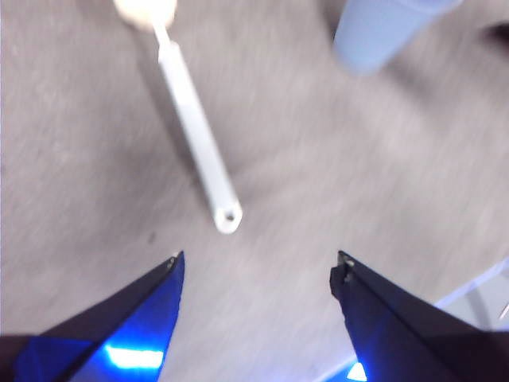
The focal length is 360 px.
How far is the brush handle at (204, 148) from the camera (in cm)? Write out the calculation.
Physical span ~ 18.0 cm
Opposite edges: (167, 41), (233, 231)
Span in the image = sqrt((233 - 167)**2 + (231 - 41)**2) = 201 px
Distance from the camera = focal length * physical span / span in the image = 360 * 18.0 / 201 = 32.2 cm
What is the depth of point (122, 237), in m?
0.278
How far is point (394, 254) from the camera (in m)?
0.311
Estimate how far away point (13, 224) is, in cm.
26.9
